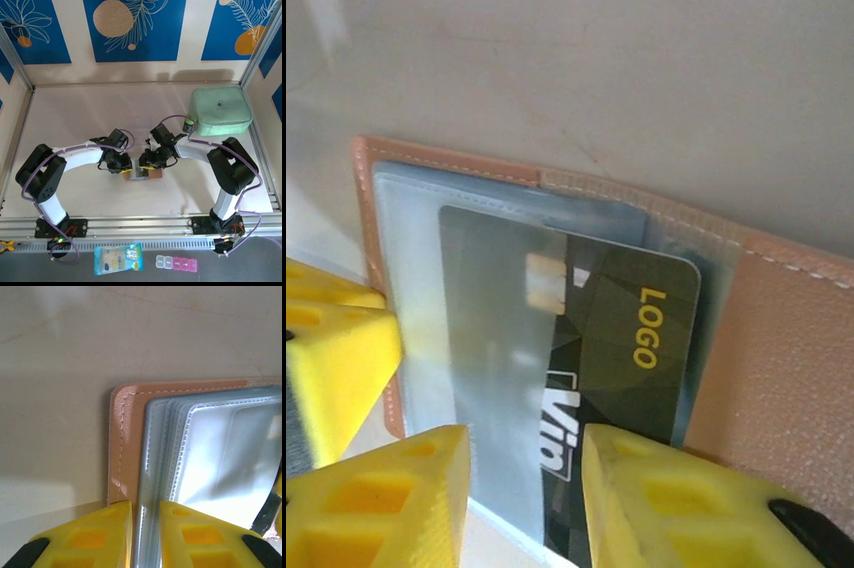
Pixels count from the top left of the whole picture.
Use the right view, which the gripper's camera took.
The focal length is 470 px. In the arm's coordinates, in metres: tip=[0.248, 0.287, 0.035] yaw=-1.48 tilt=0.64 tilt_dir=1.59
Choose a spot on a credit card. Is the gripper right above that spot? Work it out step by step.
Credit card: pixel (631, 352)
Going straight down, the gripper lands at: (548, 427)
Gap right in the picture ≈ 0.015 m
Gap up in the picture ≈ 0.024 m
Picture right, in the arm's axes = (cos(yaw), sin(yaw)) = (cos(-1.48), sin(-1.48)) = (0.091, -0.996)
Picture up, in the arm's axes = (-sin(yaw), cos(yaw)) = (0.996, 0.091)
Move = gap right × picture right + gap up × picture up = 0.015 × (0.091, -0.996) + 0.024 × (0.996, 0.091) = (0.025, -0.013) m
Target = tip + move = (0.248, 0.287) + (0.025, -0.013) = (0.273, 0.274) m
Distance to move = √(0.025² + (-0.013)²) = 0.028 m
Lined up (within 0.02 m)? 0.028 ≥ 0.02, so no
